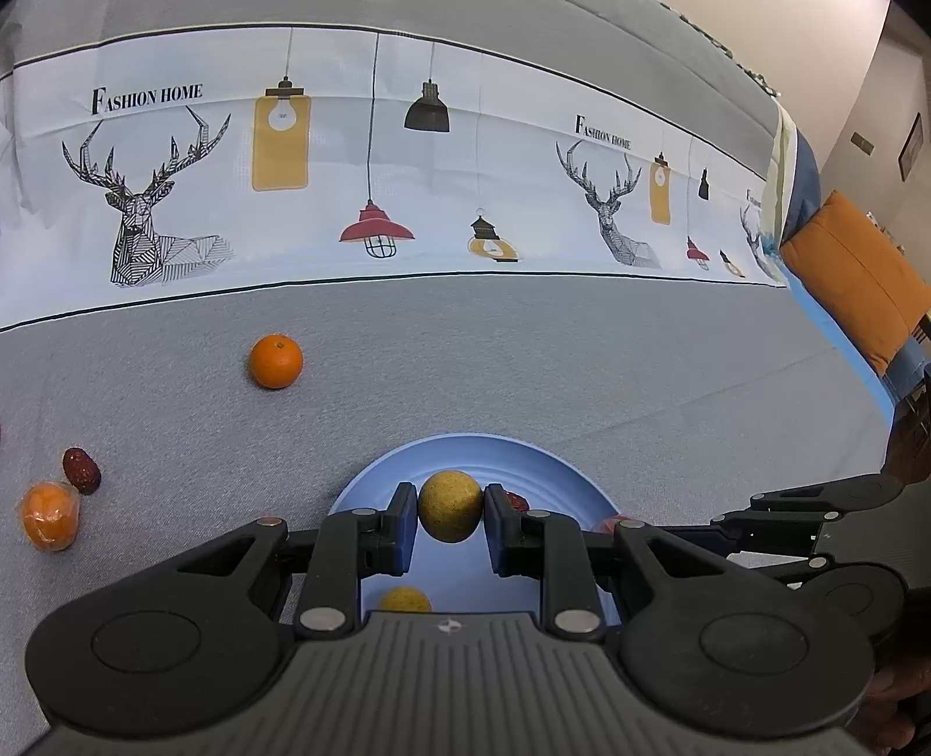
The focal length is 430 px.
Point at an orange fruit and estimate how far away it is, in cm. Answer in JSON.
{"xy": [276, 360], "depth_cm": 27.9}
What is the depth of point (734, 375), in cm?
48.1
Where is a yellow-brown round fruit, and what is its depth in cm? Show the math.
Position in the image: (451, 497)
Edge pixels: (450, 470), (450, 542)
Apparent size = 542 - 470 = 72 px
Real size ≈ 2.5 cm
Depth = focal length * real size / apparent size = 430 * 2.5 / 72 = 14.9 cm
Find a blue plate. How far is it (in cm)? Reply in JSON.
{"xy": [457, 578], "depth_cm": 23.3}
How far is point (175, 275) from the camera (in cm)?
32.7
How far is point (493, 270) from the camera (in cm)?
46.3
